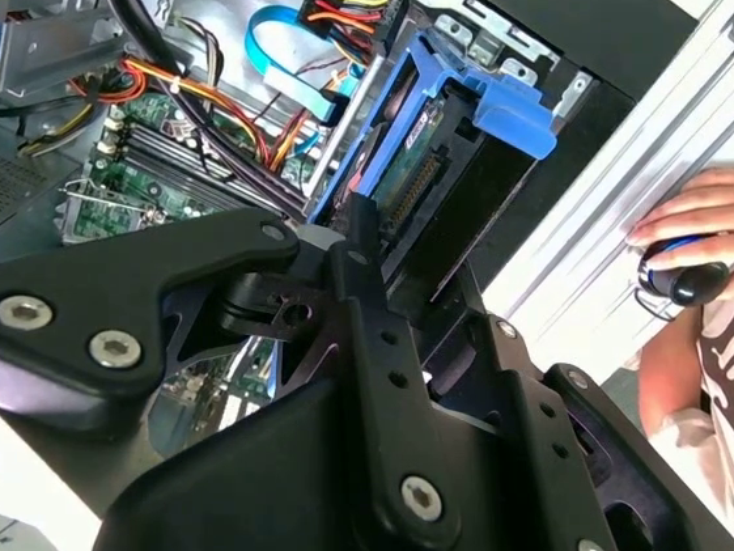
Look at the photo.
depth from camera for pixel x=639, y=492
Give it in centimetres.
9.7

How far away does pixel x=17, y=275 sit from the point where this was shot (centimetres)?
6.9

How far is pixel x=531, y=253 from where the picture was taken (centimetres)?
45.7

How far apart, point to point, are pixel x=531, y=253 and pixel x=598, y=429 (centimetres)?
36.6

